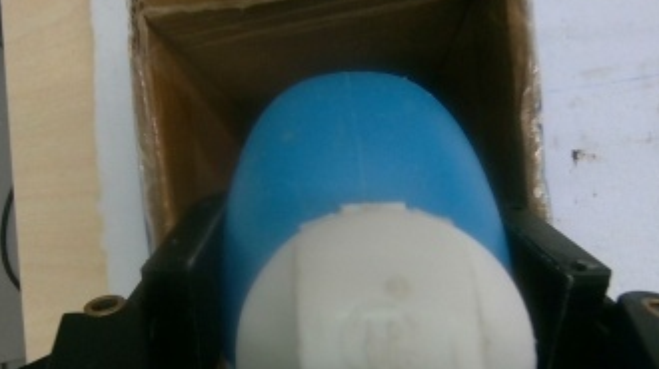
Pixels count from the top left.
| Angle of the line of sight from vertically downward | 10° |
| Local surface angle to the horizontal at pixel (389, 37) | 87° |
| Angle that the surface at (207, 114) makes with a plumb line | 1° |
